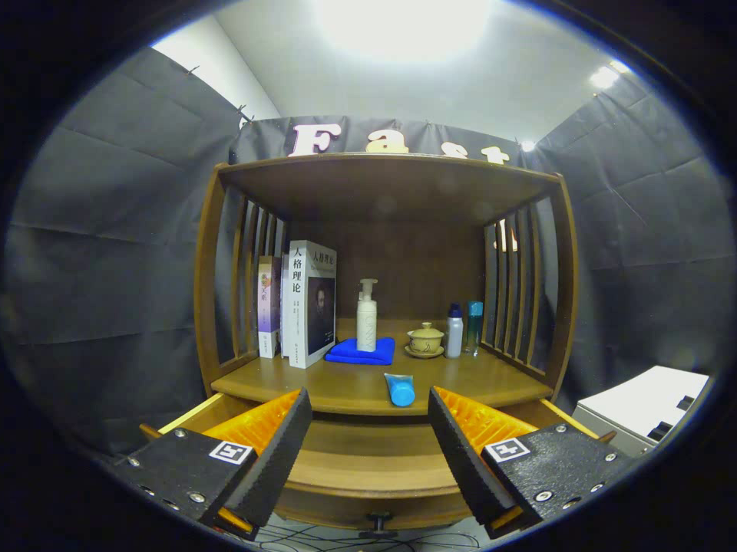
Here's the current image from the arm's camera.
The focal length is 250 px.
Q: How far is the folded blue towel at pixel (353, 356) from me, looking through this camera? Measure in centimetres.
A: Maybe 48.6 centimetres.
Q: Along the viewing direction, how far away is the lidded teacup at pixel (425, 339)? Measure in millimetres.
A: It's about 509 millimetres away.
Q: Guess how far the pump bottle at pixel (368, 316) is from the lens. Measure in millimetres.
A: 539 millimetres.
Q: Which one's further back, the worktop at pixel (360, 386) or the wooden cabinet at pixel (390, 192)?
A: The wooden cabinet sits farther back.
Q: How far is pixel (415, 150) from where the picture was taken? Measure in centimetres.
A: I'd say 115.5 centimetres.
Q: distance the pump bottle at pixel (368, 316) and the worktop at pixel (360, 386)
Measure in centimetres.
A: Straight line: 20.3 centimetres.
